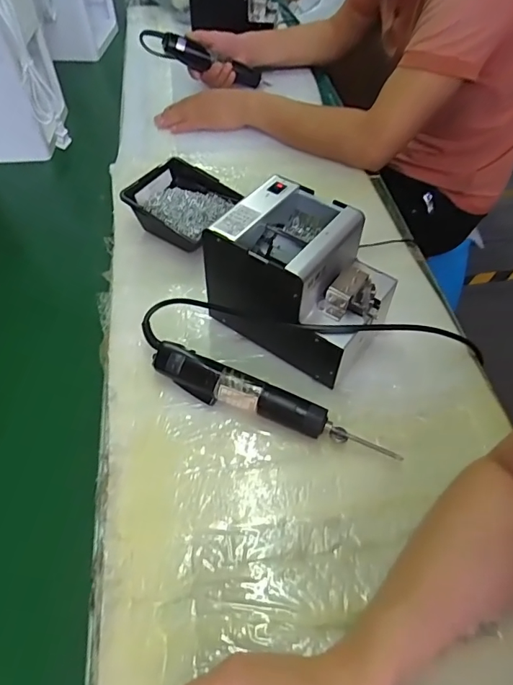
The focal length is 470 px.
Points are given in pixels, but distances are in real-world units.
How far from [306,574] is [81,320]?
0.443 metres

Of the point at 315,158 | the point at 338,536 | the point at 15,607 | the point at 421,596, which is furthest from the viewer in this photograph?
the point at 315,158

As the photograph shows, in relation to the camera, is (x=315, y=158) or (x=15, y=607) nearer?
(x=15, y=607)

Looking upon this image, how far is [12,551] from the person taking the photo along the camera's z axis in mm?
687

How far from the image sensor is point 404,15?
794 millimetres

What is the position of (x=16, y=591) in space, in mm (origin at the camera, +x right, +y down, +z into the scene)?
(-343, 355, 677)

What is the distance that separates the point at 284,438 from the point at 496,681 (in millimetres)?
260

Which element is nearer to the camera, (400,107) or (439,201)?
(400,107)

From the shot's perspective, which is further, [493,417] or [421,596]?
[493,417]

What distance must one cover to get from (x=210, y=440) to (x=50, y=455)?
346mm

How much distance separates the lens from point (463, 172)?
2.931 ft

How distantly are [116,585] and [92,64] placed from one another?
1.189 metres

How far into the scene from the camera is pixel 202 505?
0.454m

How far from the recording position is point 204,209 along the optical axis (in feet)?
2.165

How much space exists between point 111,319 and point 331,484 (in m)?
0.333

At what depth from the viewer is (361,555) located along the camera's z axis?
1.412 feet

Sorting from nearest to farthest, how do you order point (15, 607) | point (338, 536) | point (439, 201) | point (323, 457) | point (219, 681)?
point (219, 681) → point (338, 536) → point (323, 457) → point (15, 607) → point (439, 201)

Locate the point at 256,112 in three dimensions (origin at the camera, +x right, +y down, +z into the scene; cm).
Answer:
(-0.1, -39.0, 80.4)

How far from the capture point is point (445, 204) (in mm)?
950

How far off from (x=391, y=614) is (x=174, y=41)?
96.9cm

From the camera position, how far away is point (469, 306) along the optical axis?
5.422 ft

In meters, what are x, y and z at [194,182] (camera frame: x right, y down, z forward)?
(-0.092, -0.235, 0.699)

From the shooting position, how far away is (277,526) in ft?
1.460
